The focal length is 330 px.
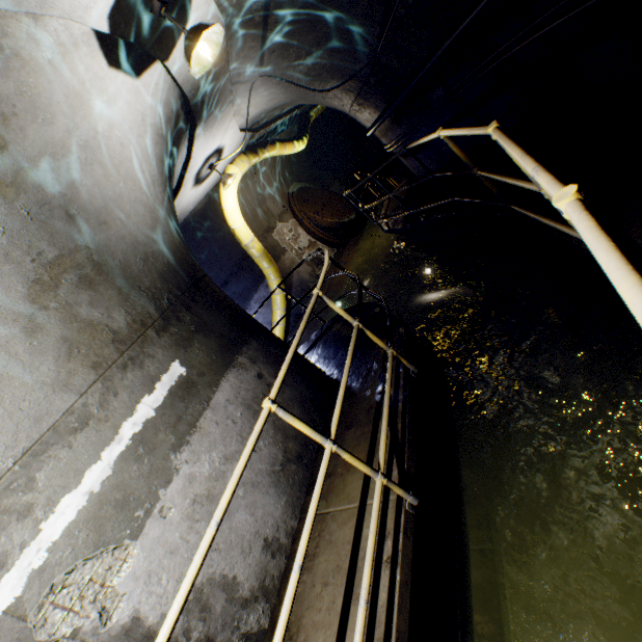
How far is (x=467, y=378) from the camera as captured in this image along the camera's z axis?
404cm

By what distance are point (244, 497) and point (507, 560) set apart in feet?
7.21

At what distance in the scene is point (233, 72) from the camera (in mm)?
5039

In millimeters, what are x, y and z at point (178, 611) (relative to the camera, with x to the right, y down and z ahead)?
(-574, 1167, 1356)

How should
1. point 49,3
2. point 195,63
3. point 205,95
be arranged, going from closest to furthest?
point 49,3, point 195,63, point 205,95

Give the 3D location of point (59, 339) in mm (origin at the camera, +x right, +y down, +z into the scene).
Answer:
(-2036, 139, 2601)

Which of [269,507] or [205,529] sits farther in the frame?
[269,507]

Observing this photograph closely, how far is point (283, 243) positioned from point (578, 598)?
10.4 m

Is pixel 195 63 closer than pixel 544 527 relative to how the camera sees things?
No

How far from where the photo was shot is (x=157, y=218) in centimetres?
377

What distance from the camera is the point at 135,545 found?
2.46 meters

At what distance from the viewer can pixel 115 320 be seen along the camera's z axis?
302 centimetres

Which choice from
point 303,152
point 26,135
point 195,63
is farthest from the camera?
point 303,152

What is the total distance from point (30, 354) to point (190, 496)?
164 centimetres

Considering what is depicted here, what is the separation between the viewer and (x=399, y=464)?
2.64 m

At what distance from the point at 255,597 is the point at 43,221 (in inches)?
135

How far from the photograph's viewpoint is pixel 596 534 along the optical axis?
2220 millimetres

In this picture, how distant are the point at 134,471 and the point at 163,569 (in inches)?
29.3

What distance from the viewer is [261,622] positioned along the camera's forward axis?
270cm

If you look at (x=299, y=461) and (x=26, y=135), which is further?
(x=299, y=461)

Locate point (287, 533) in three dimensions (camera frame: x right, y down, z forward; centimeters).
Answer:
(-32, 200, 316)

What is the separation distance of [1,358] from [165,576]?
194 centimetres

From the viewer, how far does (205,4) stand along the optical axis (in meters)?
3.29
